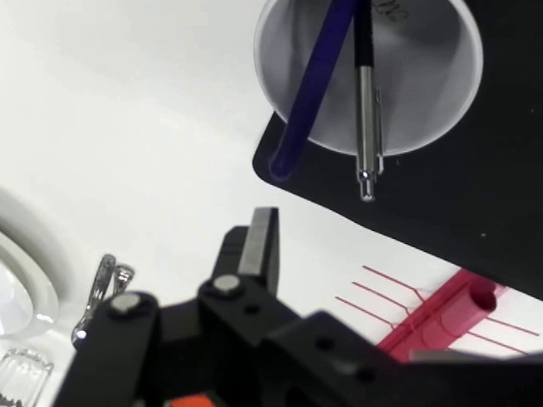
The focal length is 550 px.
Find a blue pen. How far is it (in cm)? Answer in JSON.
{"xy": [323, 64], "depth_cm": 23.2}
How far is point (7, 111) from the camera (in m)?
0.403
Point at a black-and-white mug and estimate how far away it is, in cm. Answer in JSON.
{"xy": [432, 64], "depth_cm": 26.5}
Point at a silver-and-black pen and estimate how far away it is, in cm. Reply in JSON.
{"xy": [367, 113], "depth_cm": 23.4}
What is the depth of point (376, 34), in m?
0.302
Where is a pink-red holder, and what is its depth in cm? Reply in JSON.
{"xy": [444, 315], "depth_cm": 44.4}
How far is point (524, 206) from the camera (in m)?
0.375
